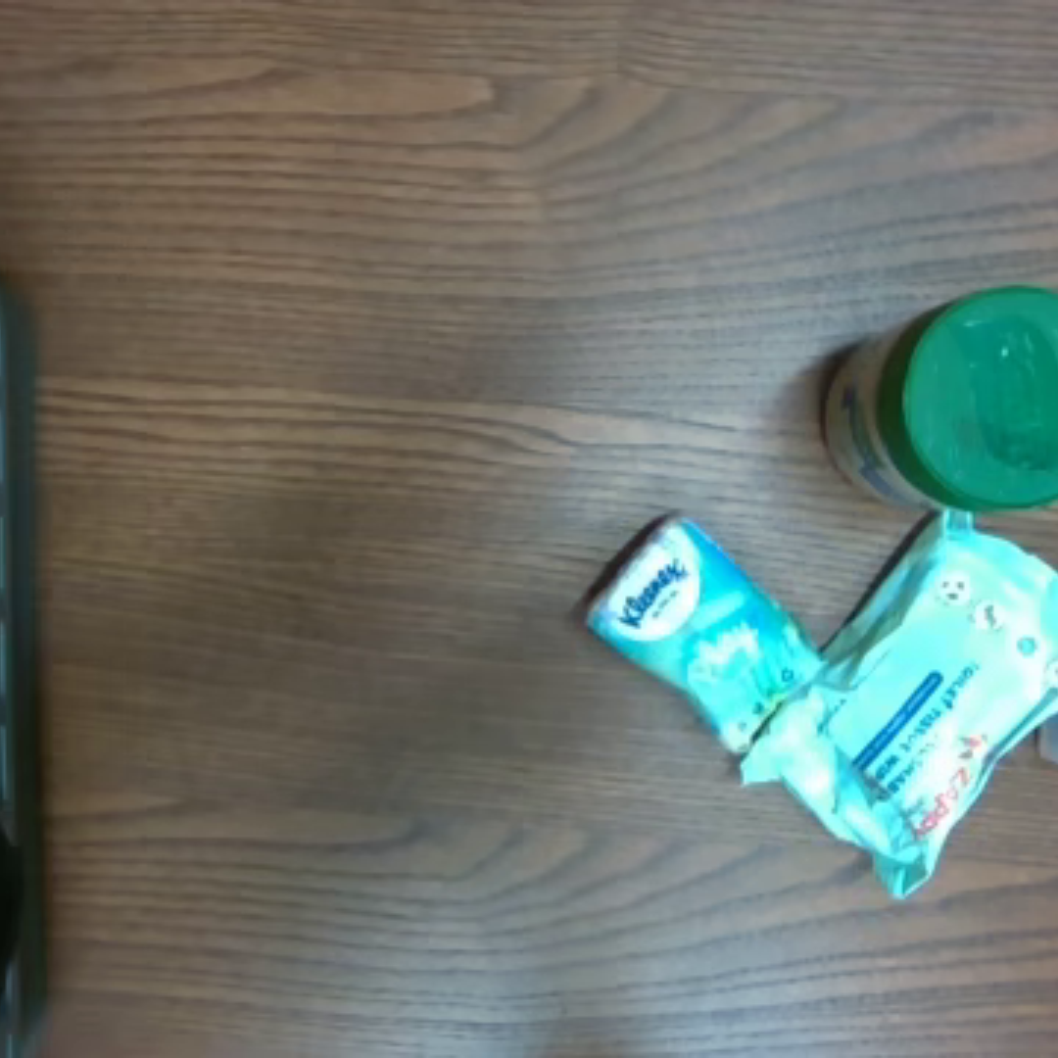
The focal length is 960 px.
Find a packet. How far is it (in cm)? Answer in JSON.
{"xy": [977, 648], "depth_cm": 33.1}
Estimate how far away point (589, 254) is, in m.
0.359
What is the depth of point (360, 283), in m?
0.363
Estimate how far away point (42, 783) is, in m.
0.378
